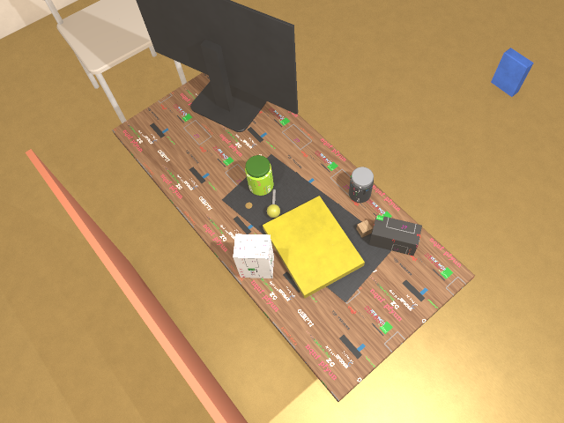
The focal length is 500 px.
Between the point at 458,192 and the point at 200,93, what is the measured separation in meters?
1.359

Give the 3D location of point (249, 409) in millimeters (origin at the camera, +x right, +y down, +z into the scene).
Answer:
(-129, 792, 2017)

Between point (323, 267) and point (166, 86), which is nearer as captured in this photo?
point (323, 267)

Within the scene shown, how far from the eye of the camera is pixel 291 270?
4.535ft

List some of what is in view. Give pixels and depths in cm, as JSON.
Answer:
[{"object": "jar", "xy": [259, 174], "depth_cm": 142.8}, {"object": "box", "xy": [396, 234], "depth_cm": 136.3}]

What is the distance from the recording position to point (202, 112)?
5.516ft

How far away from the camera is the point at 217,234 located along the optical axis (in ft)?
4.853

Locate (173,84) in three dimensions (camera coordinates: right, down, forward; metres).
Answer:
(-0.613, -0.717, 2.836)

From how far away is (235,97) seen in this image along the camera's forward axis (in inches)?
67.03

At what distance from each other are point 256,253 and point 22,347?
58.19 inches

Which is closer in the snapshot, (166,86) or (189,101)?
(189,101)

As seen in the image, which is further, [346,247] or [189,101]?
[189,101]

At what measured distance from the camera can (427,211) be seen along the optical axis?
7.796ft

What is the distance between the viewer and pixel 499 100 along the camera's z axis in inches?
104.48

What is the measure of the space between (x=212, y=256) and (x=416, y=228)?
1197mm

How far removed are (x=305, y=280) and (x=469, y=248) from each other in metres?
1.202

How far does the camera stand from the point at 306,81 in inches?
109.79

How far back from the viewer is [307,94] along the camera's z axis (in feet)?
9.005
